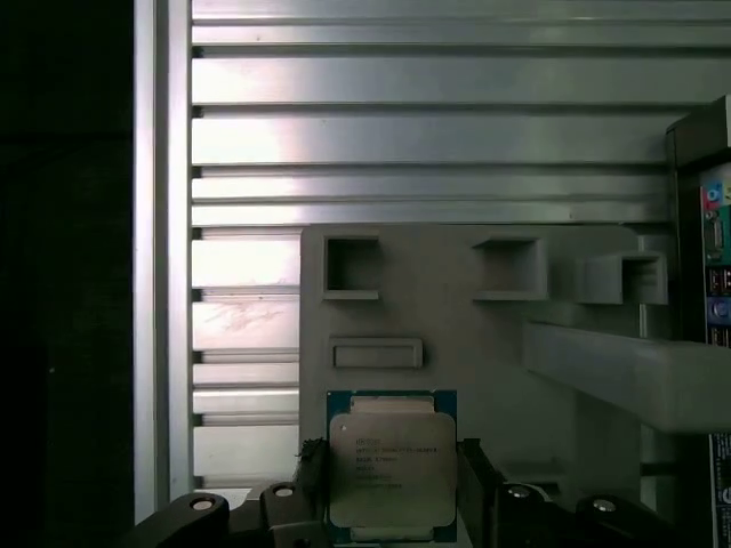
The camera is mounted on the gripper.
How do the point at <42, 239> and the cpu at <393, 464> compare, which is closer to the camera?

The cpu at <393, 464>

From where the camera is, is the point at <320, 266> the more distant one compared to the point at <279, 386>? Write 1 for yes and 0 for no.

0

Where along the depth axis is the point at <423, 275>, counting from the camera?

287 millimetres

Kindly provide the distance between the cpu at <393, 464> and the point at <279, 386>.

154 millimetres

